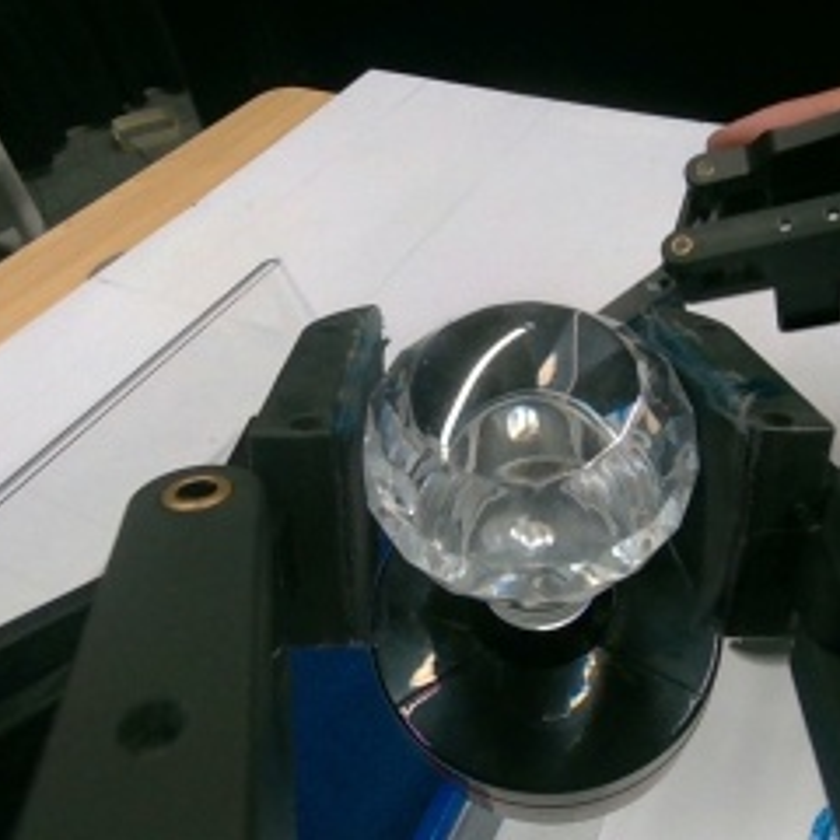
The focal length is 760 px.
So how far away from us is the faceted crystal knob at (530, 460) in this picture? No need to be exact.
Approximately 4 in.
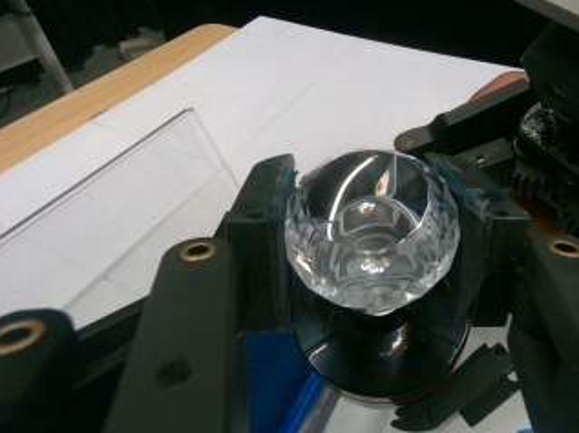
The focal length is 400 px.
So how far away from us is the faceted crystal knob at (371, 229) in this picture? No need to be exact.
Approximately 4 in.
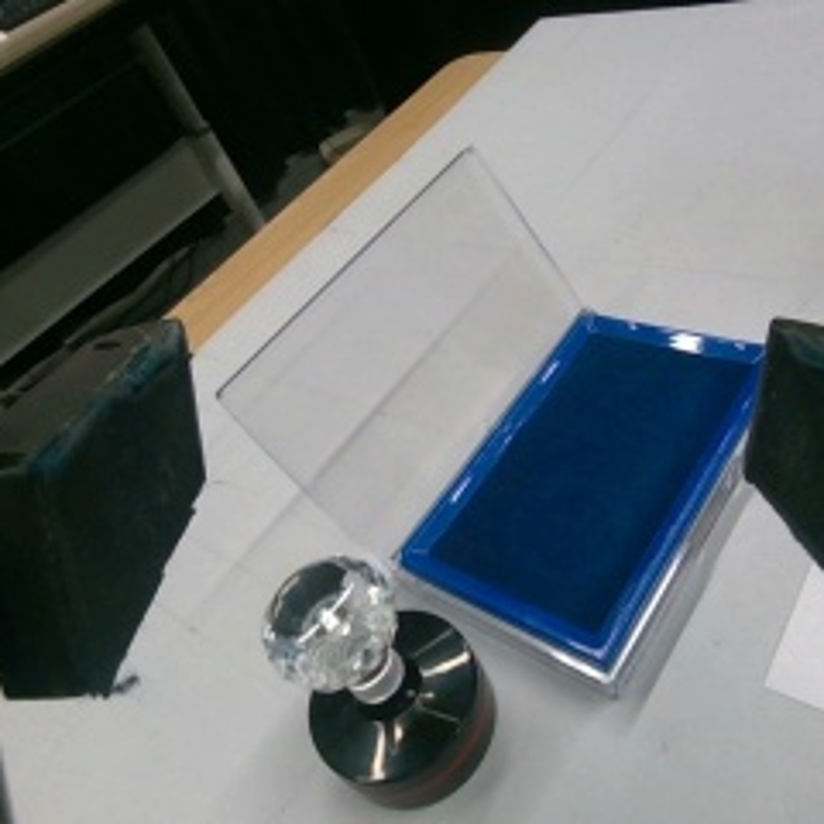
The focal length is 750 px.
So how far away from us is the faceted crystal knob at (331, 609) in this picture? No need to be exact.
Approximately 7 in.
